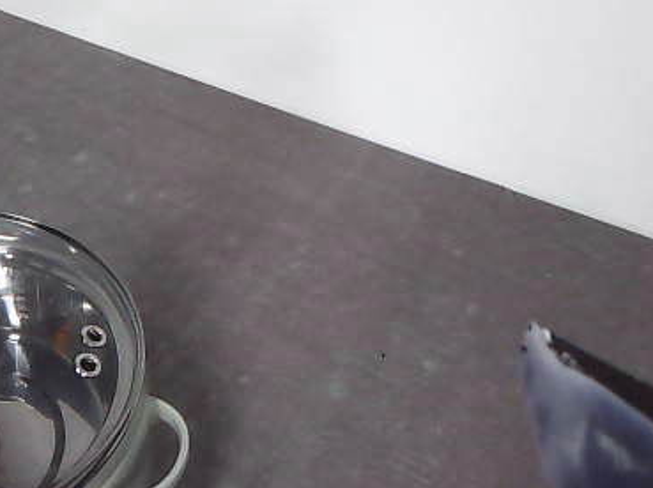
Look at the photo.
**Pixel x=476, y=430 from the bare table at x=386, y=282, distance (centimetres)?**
16.2 centimeters

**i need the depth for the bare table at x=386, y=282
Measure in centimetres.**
75.3 centimeters

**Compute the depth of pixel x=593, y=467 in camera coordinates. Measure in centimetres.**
11.5 centimeters

